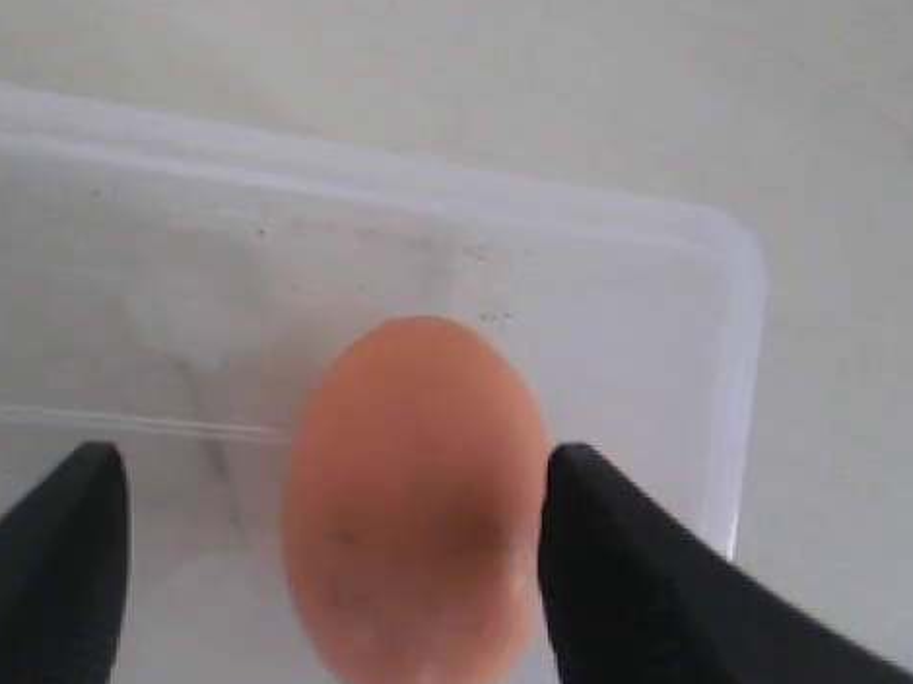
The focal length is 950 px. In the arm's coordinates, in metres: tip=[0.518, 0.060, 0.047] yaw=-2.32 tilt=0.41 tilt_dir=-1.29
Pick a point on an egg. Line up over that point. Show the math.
Egg: at (414, 510)
Where the gripper would land: (325, 483)
Gap right in the picture ≈ 0.011 m
Gap up in the picture ≈ -0.003 m
Picture right, in the arm's axes = (cos(yaw), sin(yaw)) = (cos(-2.32), sin(-2.32)) = (-0.681, -0.732)
Picture up, in the arm's axes = (-sin(yaw), cos(yaw)) = (0.732, -0.681)
Move = gap right × picture right + gap up × picture up = 0.011 × (-0.681, -0.732) + (-0.003) × (0.732, -0.681) = (-0.010, -0.006) m
Target = tip + move = (0.518, 0.060) + (-0.010, -0.006) = (0.508, 0.054) m
Length of the move = √((-0.010)² + (-0.006)²) = 0.012 m
Lined up before the move (within 0.02 m)? 0.012 < 0.02, so yes
